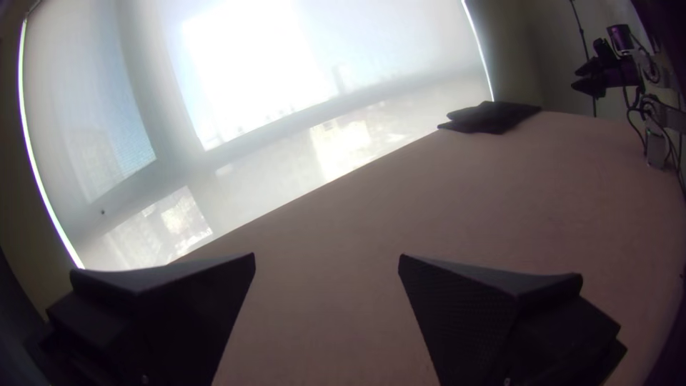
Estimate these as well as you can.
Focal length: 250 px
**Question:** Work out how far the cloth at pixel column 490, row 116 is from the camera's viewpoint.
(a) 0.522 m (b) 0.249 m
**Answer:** a

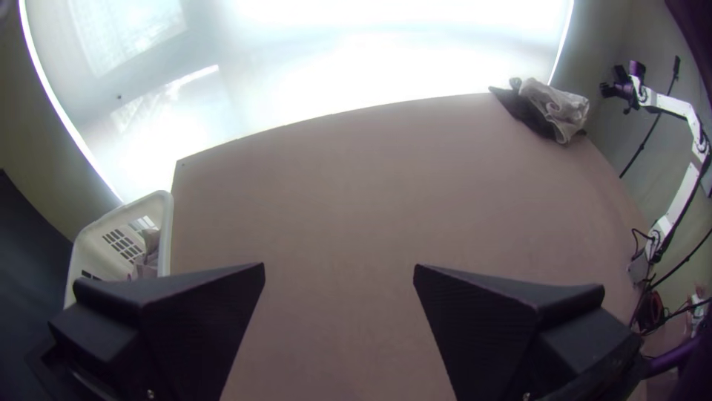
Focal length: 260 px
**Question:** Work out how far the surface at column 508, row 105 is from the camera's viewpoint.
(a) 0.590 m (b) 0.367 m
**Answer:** a

